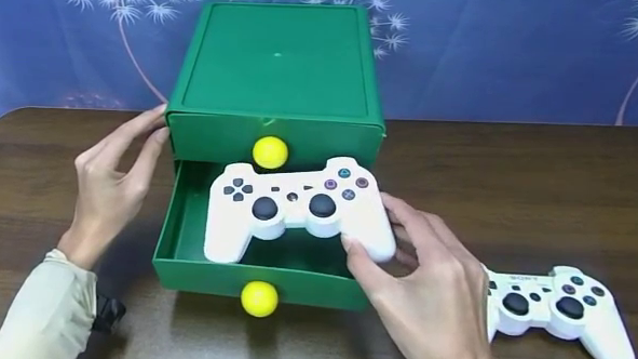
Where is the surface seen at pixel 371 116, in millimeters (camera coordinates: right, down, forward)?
(43, -59, 433)

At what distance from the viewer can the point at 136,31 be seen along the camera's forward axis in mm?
576

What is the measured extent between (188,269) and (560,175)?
0.511 m

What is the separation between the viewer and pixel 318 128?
1.432 ft

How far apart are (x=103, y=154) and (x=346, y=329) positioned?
31.1 centimetres

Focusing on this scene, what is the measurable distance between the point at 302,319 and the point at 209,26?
13.57 inches

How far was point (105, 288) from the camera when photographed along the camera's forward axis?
529 millimetres

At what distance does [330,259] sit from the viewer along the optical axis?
0.518 m

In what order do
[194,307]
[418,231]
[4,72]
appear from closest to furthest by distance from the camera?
[418,231]
[194,307]
[4,72]

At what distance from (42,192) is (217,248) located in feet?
1.048

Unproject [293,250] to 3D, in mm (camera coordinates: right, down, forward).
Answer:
(-27, 74, 511)

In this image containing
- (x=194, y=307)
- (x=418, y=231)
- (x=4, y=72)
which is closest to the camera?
(x=418, y=231)

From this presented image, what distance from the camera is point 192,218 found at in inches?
20.51

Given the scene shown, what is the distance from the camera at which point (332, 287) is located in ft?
1.536

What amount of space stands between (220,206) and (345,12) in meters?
0.278

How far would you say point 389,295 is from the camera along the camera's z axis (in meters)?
0.390

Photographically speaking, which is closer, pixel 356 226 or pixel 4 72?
pixel 356 226

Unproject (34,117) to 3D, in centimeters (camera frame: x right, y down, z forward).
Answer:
(-42.5, -9.6, 68.5)

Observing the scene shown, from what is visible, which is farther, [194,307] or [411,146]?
[411,146]

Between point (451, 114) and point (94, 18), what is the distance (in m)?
0.513

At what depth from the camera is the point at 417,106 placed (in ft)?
2.432

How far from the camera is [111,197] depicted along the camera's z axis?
413 mm

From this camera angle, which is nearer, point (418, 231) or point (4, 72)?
point (418, 231)
